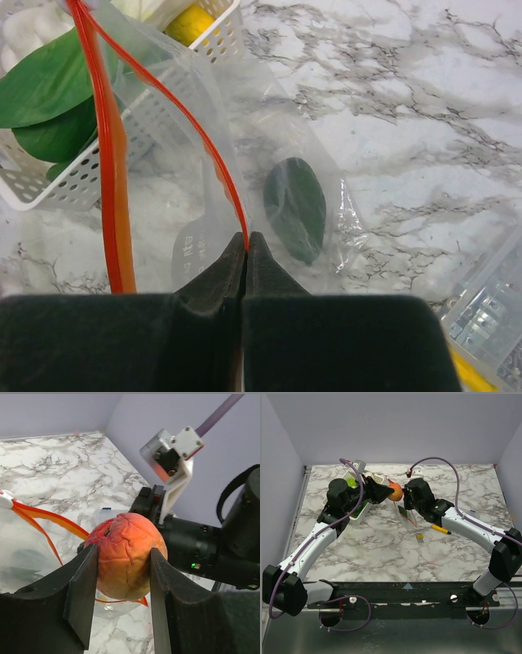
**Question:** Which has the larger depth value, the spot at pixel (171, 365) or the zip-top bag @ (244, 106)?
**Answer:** zip-top bag @ (244, 106)

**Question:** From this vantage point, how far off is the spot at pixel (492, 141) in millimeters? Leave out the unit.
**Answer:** 331

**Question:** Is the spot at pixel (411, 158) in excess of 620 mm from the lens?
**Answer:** No.

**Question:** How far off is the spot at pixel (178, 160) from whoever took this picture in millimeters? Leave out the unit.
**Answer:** 369

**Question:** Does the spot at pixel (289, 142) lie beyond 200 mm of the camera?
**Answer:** Yes.

